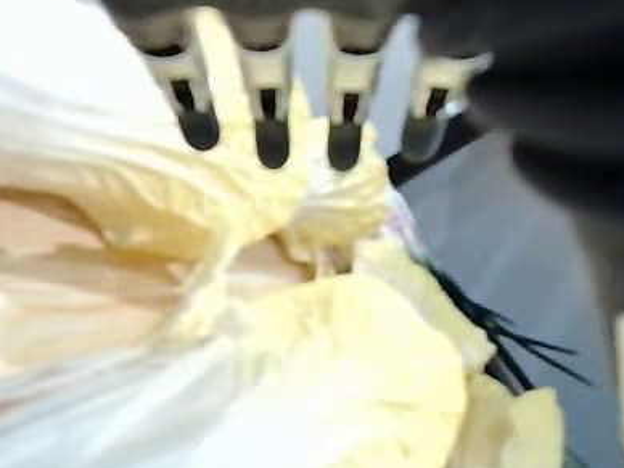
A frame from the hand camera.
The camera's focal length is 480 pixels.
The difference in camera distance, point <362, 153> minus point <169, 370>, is 0.237 m.
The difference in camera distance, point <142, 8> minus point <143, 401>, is -0.026 m.
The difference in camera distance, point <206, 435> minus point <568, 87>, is 0.046 m.
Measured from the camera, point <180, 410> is 0.107 m away.
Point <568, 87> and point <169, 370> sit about 0.099 m from each other.
